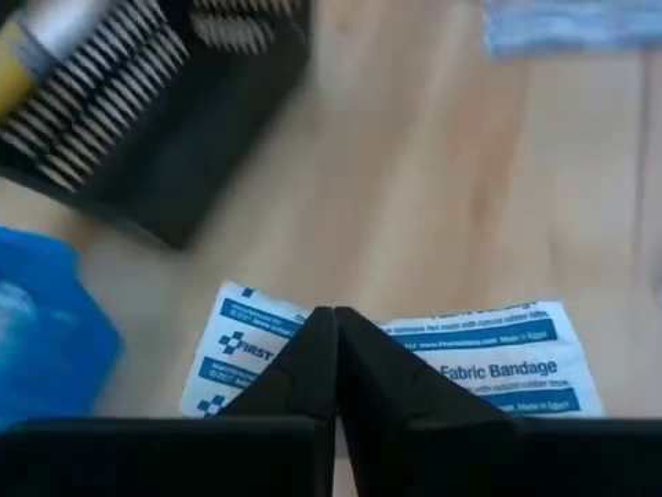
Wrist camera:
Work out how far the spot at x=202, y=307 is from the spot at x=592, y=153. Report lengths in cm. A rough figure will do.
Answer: 18 cm
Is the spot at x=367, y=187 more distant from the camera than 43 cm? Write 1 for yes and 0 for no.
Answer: 0
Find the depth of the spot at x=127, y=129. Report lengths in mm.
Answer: 256 mm
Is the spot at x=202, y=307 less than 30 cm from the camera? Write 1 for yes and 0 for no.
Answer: 1
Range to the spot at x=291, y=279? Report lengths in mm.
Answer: 191 mm
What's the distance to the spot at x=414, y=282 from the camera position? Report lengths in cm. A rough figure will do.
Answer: 18 cm
